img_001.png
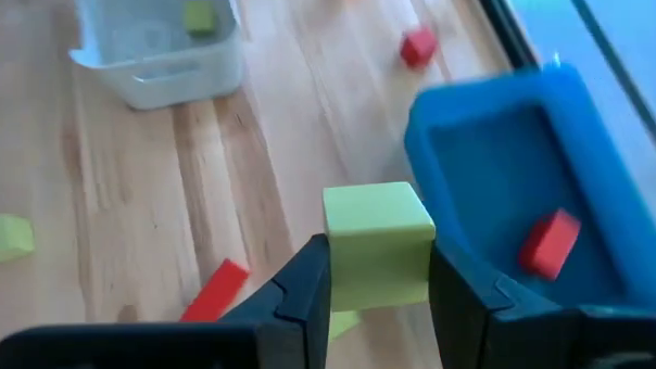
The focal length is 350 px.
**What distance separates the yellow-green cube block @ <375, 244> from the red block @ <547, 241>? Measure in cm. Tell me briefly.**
I'd say 31.5 cm.

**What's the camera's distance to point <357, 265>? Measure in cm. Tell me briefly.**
It's about 10.0 cm away.

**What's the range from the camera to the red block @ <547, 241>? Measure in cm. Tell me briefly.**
33.5 cm, roughly.

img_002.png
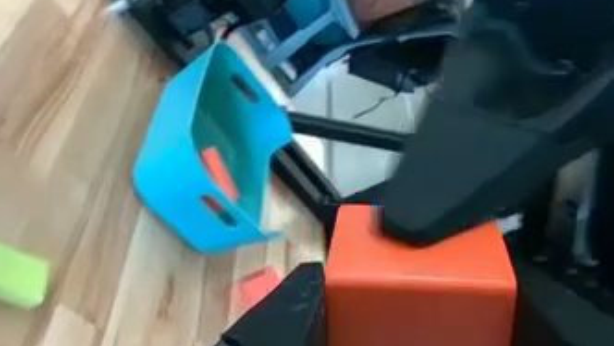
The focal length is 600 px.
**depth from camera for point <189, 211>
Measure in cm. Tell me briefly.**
That's 53.7 cm.

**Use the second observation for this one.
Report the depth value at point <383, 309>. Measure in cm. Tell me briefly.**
9.0 cm from the camera.

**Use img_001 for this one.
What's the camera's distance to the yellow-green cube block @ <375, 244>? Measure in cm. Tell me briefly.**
The camera is 9.7 cm from the yellow-green cube block @ <375, 244>.

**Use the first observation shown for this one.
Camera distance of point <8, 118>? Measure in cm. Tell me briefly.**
I'd say 35.9 cm.

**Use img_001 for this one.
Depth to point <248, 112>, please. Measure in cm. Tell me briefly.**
Its depth is about 38.4 cm.

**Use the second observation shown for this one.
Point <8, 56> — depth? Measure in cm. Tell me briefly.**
Close to 47.9 cm.

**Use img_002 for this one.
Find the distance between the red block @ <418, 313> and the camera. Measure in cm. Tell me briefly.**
Looks like 9.0 cm.

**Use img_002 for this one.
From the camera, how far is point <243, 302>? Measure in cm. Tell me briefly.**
Its depth is about 62.3 cm.

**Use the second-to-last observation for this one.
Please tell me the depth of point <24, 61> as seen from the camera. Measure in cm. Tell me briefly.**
Roughly 38.0 cm from the viewpoint.

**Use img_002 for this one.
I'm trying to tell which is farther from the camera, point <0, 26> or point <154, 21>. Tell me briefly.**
It's point <154, 21>.

